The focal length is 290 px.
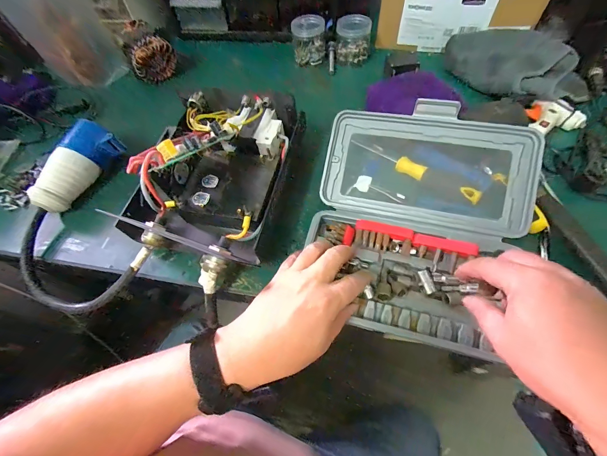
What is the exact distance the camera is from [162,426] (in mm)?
239

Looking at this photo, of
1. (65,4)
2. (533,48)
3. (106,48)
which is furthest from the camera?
(106,48)

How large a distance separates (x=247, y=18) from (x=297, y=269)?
23.66 inches

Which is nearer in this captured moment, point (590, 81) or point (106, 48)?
point (590, 81)

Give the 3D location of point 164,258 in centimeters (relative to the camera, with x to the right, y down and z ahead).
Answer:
(-17.8, 3.9, 37.2)

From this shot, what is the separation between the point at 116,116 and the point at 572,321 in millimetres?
670

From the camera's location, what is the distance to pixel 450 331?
285 millimetres

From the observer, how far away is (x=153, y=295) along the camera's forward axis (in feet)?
1.205

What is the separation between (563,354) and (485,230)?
195 mm

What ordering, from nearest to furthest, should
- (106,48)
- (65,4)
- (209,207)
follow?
1. (209,207)
2. (65,4)
3. (106,48)

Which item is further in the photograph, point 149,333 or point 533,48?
point 533,48

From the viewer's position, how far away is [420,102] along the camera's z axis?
346 millimetres

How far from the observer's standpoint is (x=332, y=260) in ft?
0.860

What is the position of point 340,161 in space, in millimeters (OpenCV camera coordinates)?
(49, -87, 380)

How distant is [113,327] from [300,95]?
0.478 m

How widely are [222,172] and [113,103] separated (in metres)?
0.330

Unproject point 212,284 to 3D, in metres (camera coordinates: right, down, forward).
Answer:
(-0.100, 0.061, 0.317)

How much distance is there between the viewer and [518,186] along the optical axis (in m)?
0.333

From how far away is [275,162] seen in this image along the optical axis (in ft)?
1.218

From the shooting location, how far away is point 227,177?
1.223ft

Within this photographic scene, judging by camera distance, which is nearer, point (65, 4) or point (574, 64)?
point (574, 64)

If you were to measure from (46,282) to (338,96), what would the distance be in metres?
0.572

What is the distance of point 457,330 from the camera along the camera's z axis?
0.285m
